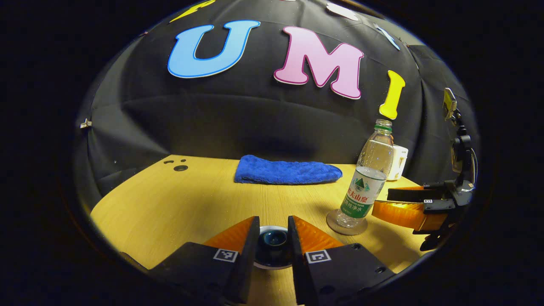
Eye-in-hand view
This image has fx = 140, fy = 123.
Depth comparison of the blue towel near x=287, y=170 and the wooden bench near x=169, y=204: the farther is the blue towel.
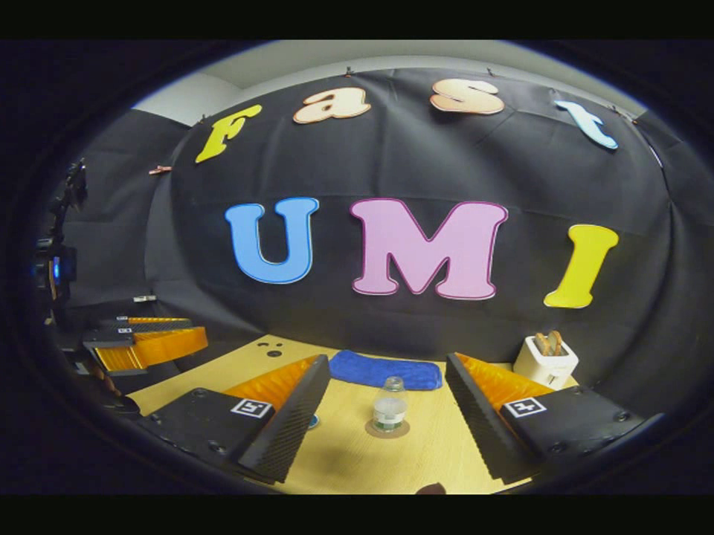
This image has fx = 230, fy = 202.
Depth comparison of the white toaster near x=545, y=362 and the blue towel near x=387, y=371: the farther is the blue towel.
